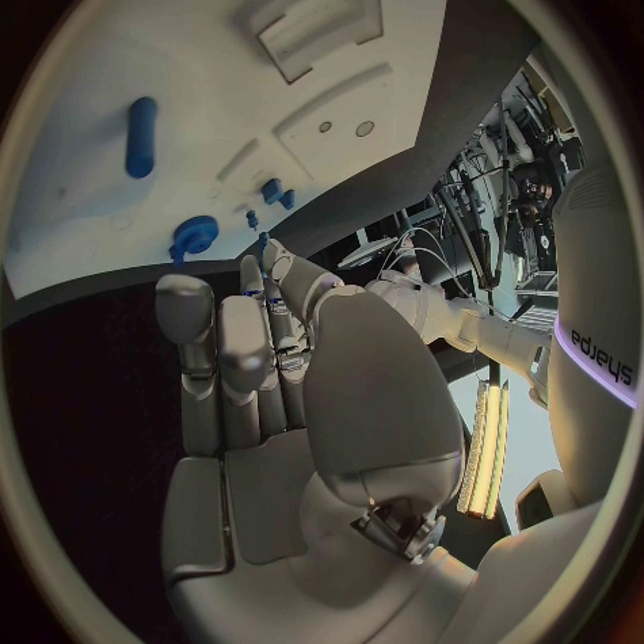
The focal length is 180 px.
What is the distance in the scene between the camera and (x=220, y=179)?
147mm

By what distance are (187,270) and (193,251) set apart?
0.139m

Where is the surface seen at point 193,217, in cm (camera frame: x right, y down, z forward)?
(-15.6, -10.2, 17.4)

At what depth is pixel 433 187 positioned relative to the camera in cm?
49.5

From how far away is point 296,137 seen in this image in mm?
139

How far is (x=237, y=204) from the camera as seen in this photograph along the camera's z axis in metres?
0.203

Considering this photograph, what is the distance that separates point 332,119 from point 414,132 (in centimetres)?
14.5

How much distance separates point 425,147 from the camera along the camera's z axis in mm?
230

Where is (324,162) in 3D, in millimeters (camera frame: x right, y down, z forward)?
(4, -161, 196)

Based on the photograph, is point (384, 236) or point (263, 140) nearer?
point (263, 140)

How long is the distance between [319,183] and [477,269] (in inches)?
24.96

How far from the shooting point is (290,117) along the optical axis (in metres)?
0.117

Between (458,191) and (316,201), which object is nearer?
(316,201)

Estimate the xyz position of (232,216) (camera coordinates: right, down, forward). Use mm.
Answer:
(-126, -120, 222)

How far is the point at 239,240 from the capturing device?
0.994ft

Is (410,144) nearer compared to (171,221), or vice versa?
(171,221)

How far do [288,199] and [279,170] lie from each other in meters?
0.045

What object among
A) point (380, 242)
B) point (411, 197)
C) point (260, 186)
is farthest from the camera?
point (380, 242)

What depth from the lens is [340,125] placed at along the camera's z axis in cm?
14.2

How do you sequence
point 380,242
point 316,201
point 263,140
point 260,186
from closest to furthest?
point 263,140 < point 260,186 < point 316,201 < point 380,242

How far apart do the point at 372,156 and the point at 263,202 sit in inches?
6.60

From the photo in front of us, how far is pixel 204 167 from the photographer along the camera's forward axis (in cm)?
12.1

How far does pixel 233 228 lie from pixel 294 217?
12.7 cm
